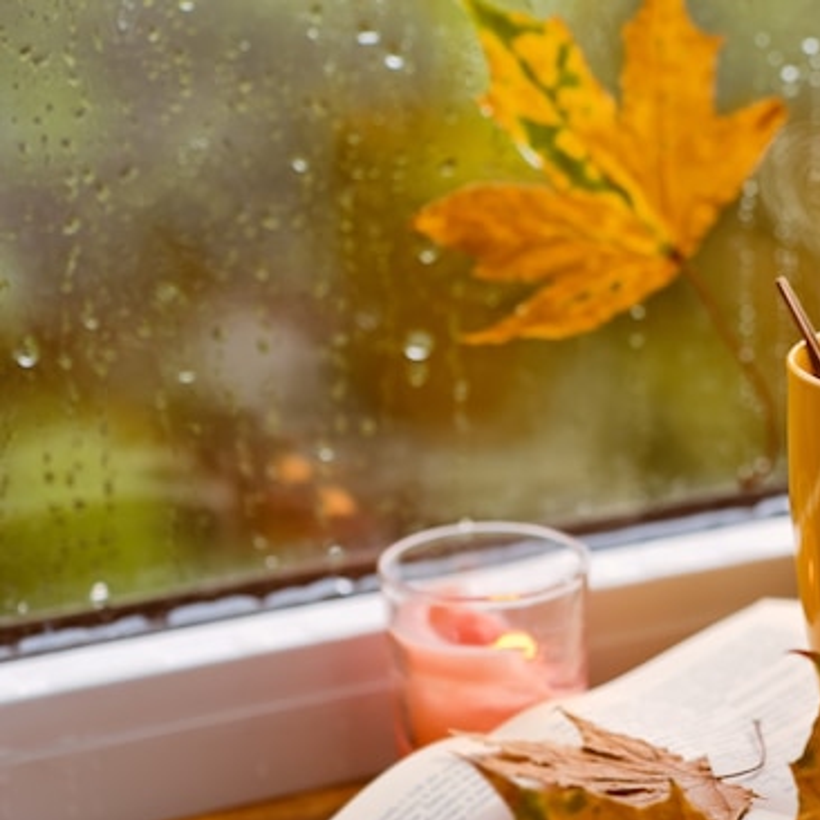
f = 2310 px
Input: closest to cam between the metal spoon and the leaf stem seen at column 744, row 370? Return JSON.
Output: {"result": "metal spoon"}
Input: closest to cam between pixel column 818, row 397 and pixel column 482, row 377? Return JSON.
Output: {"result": "pixel column 818, row 397"}
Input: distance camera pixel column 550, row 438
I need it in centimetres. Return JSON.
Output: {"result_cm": 70.5}
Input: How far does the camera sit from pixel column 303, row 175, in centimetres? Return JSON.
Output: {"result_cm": 64.7}
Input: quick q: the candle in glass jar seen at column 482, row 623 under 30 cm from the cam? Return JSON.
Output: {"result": false}
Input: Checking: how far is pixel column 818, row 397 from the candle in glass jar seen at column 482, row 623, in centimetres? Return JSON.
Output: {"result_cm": 13.2}
